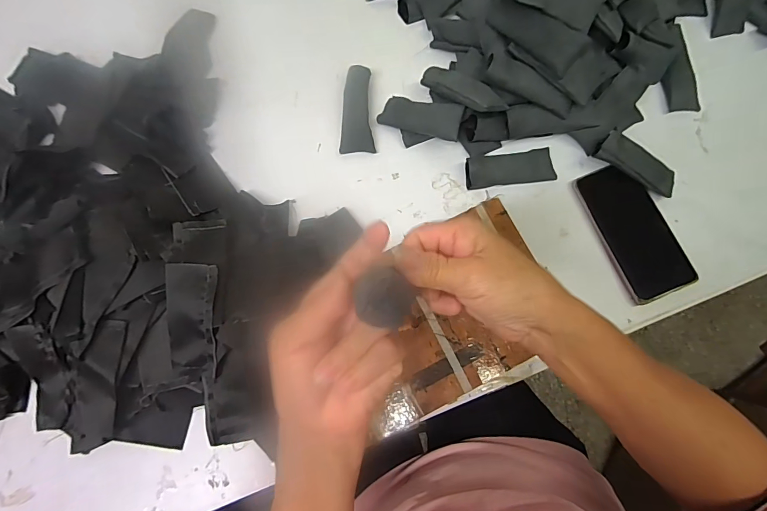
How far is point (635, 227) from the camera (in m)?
0.428
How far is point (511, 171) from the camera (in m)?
0.443
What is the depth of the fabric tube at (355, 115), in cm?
47.3
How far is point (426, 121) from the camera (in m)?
0.443
